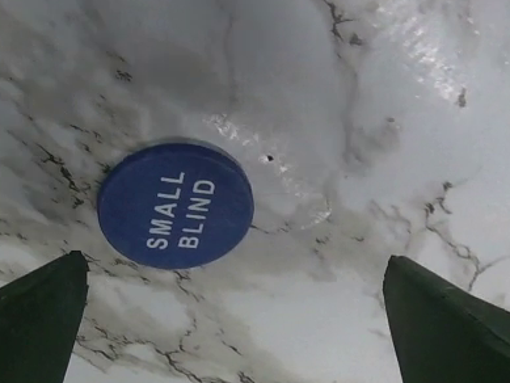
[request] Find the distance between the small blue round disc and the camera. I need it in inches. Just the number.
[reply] 6.1
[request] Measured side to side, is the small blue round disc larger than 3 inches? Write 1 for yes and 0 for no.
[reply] 0
